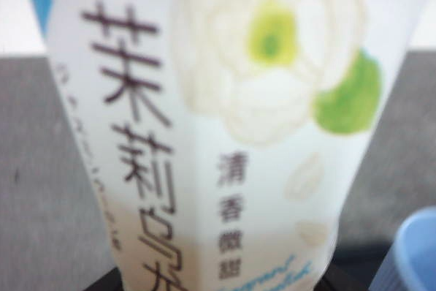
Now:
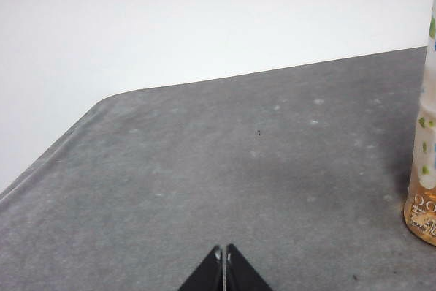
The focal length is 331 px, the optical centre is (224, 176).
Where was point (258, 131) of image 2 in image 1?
[17, 173]
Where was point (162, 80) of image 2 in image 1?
out of view
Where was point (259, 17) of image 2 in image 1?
out of view
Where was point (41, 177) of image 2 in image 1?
out of view
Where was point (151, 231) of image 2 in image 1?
out of view
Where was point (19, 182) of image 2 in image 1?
out of view
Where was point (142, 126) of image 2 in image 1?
out of view
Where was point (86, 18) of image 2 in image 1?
out of view
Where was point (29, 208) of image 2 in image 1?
out of view
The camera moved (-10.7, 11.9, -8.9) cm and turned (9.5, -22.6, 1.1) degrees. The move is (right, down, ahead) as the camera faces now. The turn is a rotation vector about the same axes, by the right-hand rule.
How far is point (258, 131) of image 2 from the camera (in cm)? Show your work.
Match in image 1: (17, 173)
Lens distortion: small
With the camera's turn undone = (17, 173) rotated by (-9.5, 22.6, -1.1) degrees = (168, 228)
Shift in y = 228 − 131 = 97 px
Pixels from centre = 228 − 176 = 52 px
Depth = (focal length × move down − pixels from centre × move ahead) ÷ shift = (331 × 11.9 − 52 × (-8.9)) ÷ 97 = (3938.9 − (-462.8)) ÷ 97 = 4401.7 ÷ 97 = 45.4 cm
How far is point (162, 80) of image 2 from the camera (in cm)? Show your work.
Match in image 1: out of view, so can't triangulate
Depth ≈ 68.4 cm
